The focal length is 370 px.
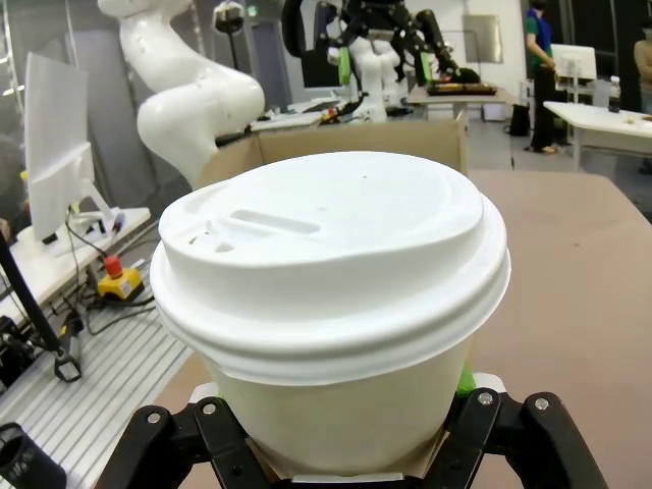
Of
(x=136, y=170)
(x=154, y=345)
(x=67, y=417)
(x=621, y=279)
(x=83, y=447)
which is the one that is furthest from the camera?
(x=136, y=170)

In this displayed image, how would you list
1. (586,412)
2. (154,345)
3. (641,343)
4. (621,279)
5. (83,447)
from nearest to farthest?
(586,412) < (641,343) < (621,279) < (83,447) < (154,345)

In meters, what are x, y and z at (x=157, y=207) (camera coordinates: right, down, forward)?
(-1.772, -0.474, 3.607)

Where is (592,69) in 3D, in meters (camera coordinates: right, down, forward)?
(3.300, -2.266, 3.335)

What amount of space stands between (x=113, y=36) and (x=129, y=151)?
1235 mm

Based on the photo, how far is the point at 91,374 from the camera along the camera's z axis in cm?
55.2

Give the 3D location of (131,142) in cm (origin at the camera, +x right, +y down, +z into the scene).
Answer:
(-196.3, -111.5, 328.5)

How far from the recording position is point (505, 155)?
3.516m

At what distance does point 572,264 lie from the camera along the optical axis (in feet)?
1.287

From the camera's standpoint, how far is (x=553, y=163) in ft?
10.251

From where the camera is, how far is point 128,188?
3.336 m

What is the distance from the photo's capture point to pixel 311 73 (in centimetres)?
294.2

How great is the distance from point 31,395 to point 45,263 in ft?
1.282

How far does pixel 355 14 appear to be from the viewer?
0.356 meters

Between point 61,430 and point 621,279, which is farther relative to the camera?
point 61,430

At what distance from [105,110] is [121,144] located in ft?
1.279

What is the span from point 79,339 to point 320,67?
2811 millimetres

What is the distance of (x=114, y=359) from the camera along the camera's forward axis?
0.582 meters

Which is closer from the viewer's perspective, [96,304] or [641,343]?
[641,343]

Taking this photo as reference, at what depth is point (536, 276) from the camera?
38.5 cm

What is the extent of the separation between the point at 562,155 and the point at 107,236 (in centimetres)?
407.7

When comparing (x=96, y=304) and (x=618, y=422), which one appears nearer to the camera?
(x=618, y=422)

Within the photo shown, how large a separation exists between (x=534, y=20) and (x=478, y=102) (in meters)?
2.612
